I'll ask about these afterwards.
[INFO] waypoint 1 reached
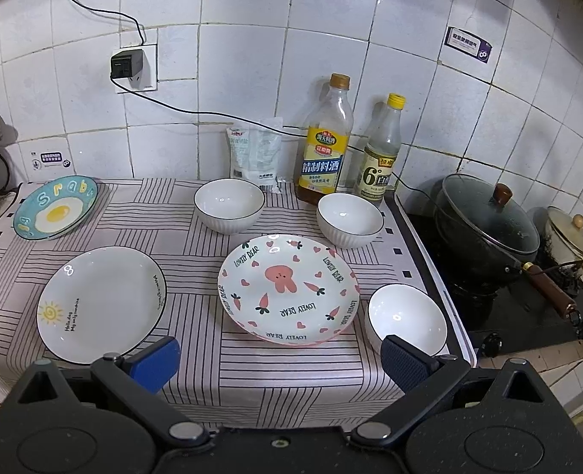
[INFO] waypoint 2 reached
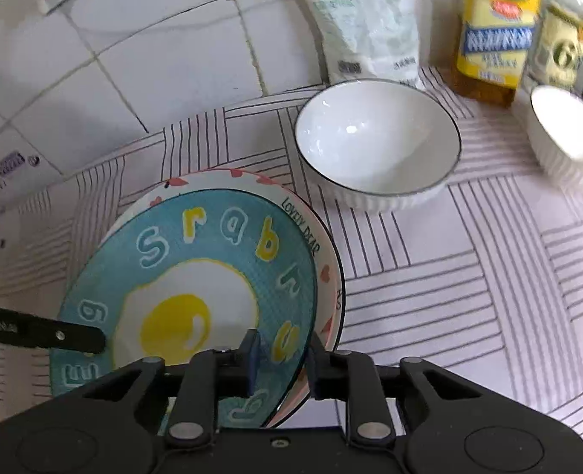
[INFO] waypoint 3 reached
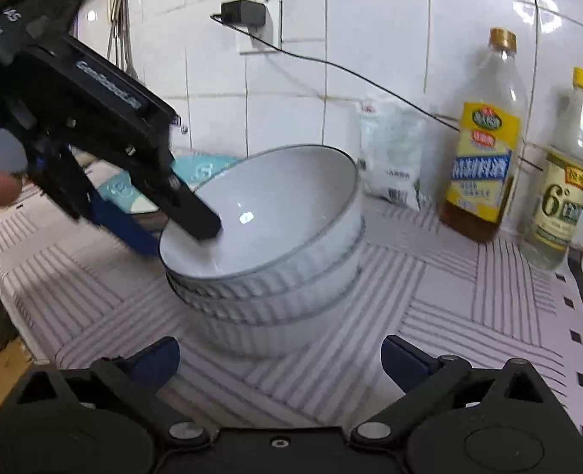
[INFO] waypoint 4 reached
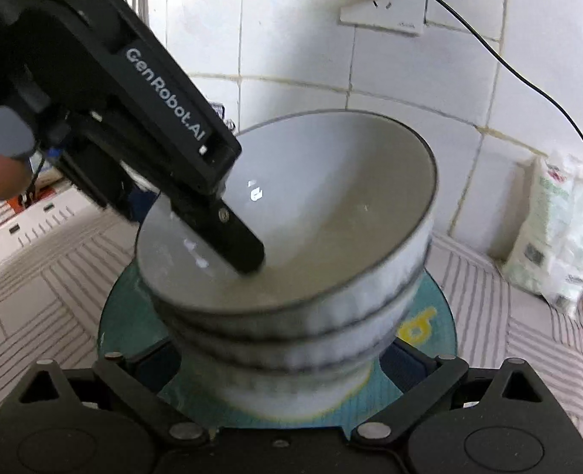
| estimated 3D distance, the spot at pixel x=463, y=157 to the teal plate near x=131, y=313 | 32 cm |
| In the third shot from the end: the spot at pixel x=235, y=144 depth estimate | 30 cm |
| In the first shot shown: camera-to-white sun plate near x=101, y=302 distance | 39 cm |
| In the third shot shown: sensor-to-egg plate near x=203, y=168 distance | 43 cm |
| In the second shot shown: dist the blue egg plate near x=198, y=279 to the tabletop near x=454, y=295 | 18 cm |
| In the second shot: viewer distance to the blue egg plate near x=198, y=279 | 20 cm |
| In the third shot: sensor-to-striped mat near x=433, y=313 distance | 23 cm |
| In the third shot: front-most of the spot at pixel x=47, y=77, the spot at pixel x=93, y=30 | the spot at pixel x=47, y=77 |
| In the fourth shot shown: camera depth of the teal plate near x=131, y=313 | 16 cm |
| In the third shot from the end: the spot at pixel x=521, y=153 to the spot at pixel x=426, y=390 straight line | 29 cm |
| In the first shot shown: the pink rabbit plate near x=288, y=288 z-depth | 46 cm |
